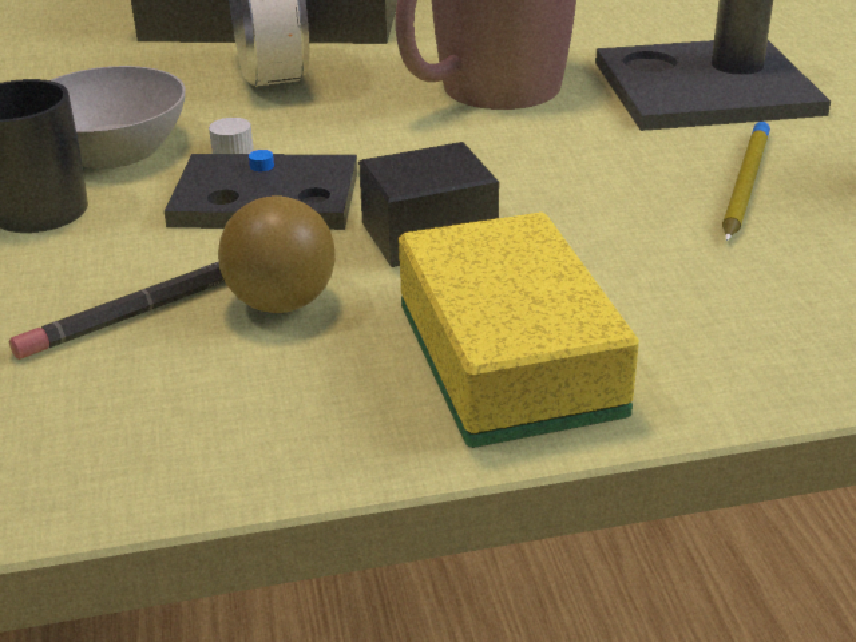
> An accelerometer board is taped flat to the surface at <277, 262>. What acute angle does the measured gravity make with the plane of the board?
23°.
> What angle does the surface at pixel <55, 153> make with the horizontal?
89°.
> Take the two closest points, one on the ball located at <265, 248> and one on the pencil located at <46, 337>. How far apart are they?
0.9 cm.
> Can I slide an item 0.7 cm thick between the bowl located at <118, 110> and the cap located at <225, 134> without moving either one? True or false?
True.
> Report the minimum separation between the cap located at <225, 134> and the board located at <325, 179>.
1.1 cm.
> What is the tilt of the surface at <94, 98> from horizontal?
58°.
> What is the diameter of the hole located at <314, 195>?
1.5 cm.
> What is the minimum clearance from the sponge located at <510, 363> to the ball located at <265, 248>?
2.7 cm.
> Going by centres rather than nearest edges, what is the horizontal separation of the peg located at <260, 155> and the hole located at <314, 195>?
4.2 cm.
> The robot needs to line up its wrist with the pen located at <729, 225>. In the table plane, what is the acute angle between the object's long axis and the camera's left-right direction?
70°.
